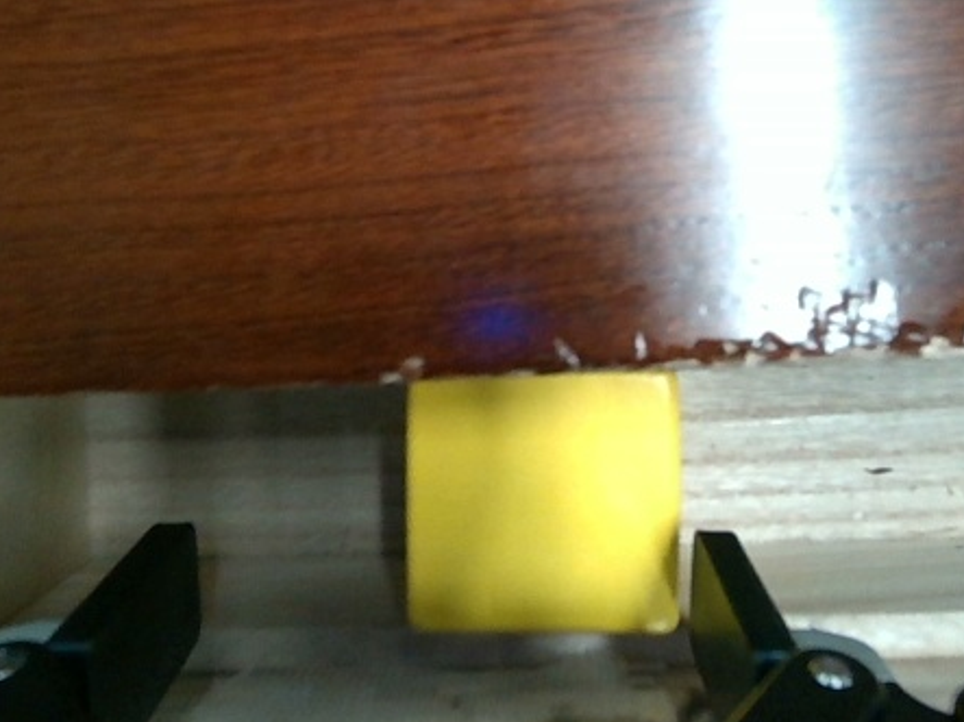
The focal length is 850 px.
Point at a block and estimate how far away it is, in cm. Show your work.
Position in the image: (542, 503)
Opposite edges: (405, 502), (682, 502)
Apparent size = 682 − 405 = 277 px
Physical size ≈ 5.1 cm
Distance = focal length × physical size / apparent size = 850 × 5.1 / 277 = 15.6 cm
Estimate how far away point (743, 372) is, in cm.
19.8
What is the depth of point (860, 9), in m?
0.114
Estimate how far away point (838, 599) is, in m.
0.169
